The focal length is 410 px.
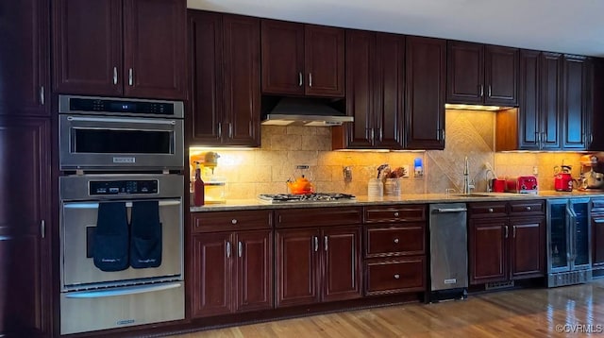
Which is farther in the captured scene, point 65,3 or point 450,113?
point 450,113

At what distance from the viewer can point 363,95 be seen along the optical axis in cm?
380

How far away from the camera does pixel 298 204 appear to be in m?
3.29

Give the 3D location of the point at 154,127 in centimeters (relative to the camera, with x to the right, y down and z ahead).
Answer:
(-106, -29, 292)

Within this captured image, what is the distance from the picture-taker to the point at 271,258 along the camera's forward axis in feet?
10.6

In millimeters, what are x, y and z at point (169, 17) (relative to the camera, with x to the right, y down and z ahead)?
(-962, -1099, 2961)

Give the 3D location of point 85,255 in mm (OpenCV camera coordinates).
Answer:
(-1458, 581, 2746)

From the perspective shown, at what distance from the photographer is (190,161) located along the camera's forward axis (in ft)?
11.1

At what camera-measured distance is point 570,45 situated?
4293 mm

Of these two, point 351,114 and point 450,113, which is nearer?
point 351,114

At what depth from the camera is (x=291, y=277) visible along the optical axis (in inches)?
130

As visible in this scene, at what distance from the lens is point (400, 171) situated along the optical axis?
4.20m

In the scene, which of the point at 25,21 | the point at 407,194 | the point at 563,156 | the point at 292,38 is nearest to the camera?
the point at 25,21

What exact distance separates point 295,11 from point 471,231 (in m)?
2.55

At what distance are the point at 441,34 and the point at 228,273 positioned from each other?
294cm

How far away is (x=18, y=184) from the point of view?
8.64 ft

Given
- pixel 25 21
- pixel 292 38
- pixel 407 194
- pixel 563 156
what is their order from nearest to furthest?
pixel 25 21, pixel 292 38, pixel 407 194, pixel 563 156

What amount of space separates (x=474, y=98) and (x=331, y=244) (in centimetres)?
217

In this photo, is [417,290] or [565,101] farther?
[565,101]

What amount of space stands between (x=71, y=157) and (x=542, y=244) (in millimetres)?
4304

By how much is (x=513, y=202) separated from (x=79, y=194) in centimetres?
380

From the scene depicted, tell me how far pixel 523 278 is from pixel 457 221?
1.02m

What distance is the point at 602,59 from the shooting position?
4.75 meters
